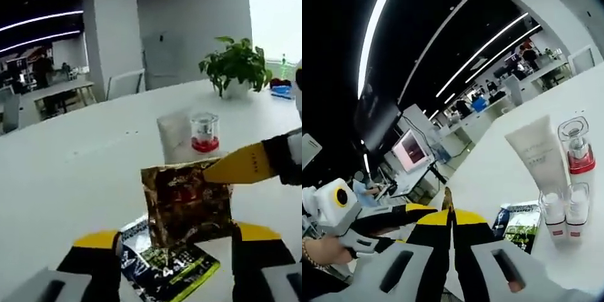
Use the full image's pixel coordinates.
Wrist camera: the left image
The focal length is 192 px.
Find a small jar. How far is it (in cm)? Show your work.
Location: (204, 131)
Edge pixels: (204, 112), (205, 153)
Apparent span = sqrt((205 - 204)^2 + (153 - 112)^2) = 41 px
Physical span ≈ 6.4 cm
Depth = focal length * physical span / apparent span = 192 * 6.4 / 41 = 30.0 cm
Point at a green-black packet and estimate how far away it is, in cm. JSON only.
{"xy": [170, 266], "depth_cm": 22.9}
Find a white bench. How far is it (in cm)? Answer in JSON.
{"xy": [47, 186], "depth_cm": 40.9}
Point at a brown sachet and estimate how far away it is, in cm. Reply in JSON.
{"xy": [187, 205], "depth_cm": 13.6}
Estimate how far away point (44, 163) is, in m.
0.512
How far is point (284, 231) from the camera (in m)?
0.254
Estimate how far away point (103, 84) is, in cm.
273.1
